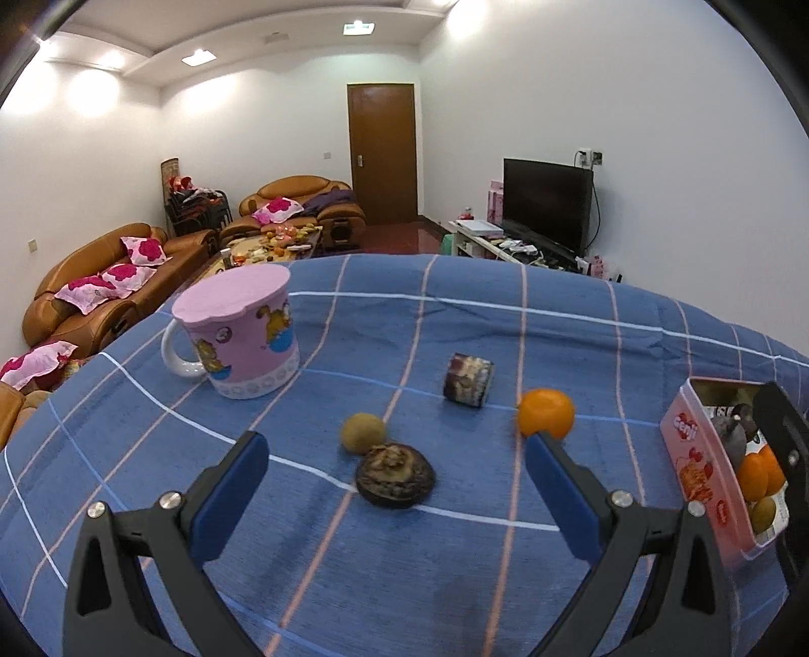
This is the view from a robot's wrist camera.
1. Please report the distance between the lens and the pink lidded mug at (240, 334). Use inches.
7.8 in from the camera.
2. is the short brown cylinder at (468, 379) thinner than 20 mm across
no
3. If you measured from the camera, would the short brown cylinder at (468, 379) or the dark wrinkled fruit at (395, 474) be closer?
Going with the dark wrinkled fruit.
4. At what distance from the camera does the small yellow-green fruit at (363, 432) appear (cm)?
That's 17.4 cm.
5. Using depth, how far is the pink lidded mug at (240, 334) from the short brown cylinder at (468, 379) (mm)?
It's about 160 mm.
